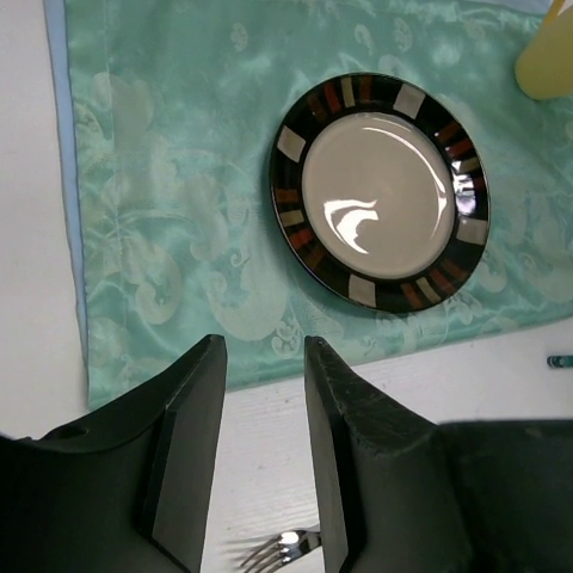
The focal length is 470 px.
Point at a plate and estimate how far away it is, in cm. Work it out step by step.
Location: (379, 184)
Opposite edges: (379, 75), (379, 309)
Size in pixels = 309 - 75 = 234 px
Real size ~ 21.9 cm
Distance from the camera = focal length * real size / size in pixels = 470 * 21.9 / 234 = 44.0 cm
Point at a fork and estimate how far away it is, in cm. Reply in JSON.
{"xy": [289, 546], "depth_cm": 37.1}
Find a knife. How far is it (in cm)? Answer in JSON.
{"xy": [572, 361], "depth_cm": 48.6}
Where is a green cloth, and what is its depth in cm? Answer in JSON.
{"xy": [185, 84], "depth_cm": 39.3}
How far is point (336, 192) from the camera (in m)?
0.419
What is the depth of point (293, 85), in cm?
42.0
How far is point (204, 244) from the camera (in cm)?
37.9
